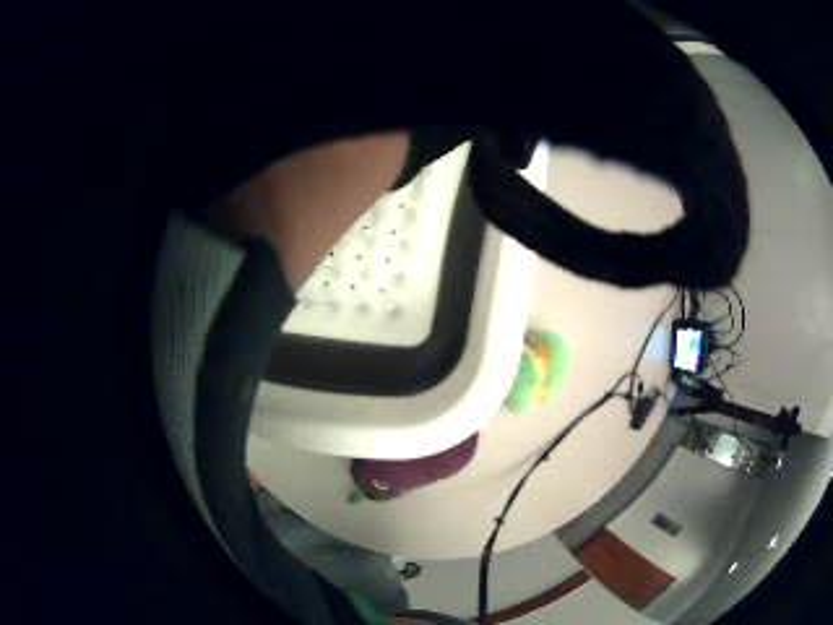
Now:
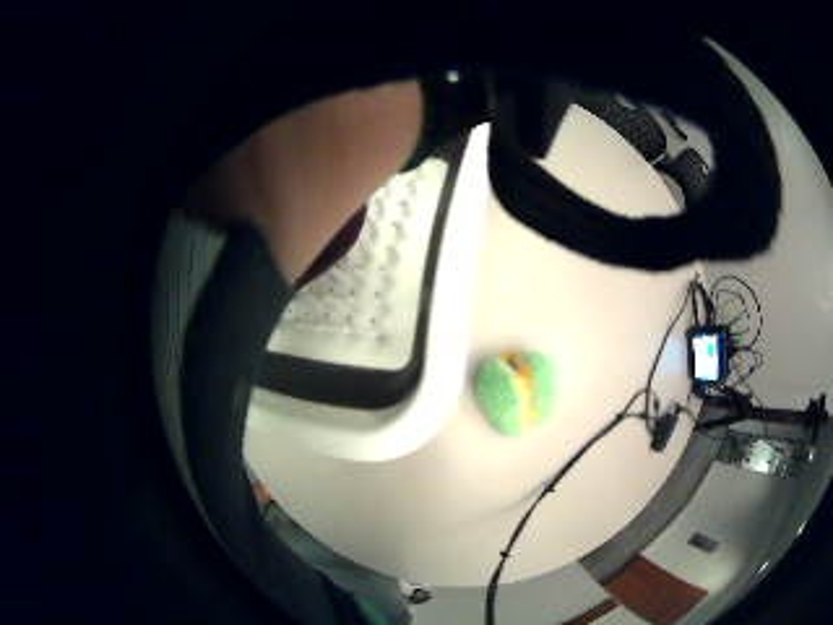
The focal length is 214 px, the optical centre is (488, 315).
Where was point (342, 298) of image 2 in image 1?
[352, 265]
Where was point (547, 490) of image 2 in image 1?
[541, 461]
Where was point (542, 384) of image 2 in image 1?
[558, 363]
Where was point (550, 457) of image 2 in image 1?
[547, 429]
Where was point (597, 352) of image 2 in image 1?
[598, 334]
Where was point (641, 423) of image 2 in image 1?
[625, 402]
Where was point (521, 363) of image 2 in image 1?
[539, 343]
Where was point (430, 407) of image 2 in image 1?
[487, 398]
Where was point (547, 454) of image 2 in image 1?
[546, 427]
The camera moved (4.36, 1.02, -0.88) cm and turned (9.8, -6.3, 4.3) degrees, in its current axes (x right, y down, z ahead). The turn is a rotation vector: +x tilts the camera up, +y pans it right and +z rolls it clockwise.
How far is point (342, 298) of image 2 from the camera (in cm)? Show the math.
Match in image 1: (352, 265)
Lens distortion: too large to triangulate
Estimated depth ≈ 17.2 cm
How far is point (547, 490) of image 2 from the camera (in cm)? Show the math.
Match in image 1: (541, 461)
Lens distortion: too large to triangulate
Estimated depth ≈ 22.7 cm
